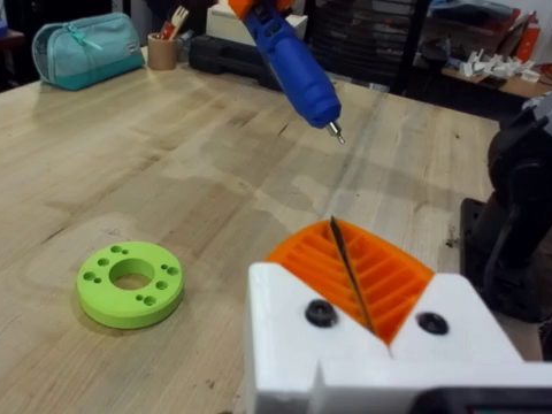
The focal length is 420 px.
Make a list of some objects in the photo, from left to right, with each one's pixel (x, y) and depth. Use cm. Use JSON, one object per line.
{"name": "teal pencil case", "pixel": [78, 54], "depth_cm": 70.2}
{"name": "green round disc", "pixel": [133, 284], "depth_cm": 37.2}
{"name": "brown pen cup", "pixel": [162, 55], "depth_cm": 84.9}
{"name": "black tool case", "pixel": [208, 54], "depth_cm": 85.6}
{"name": "orange bottle", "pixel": [529, 39], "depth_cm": 157.0}

